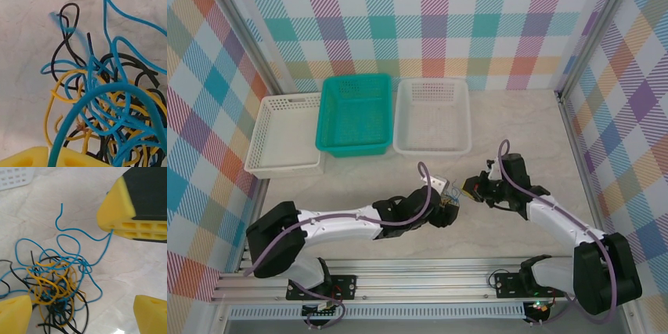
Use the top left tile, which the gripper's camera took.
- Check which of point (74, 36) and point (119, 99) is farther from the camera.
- point (74, 36)
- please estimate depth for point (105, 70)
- 0.213 m
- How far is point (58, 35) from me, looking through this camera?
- 0.258 m
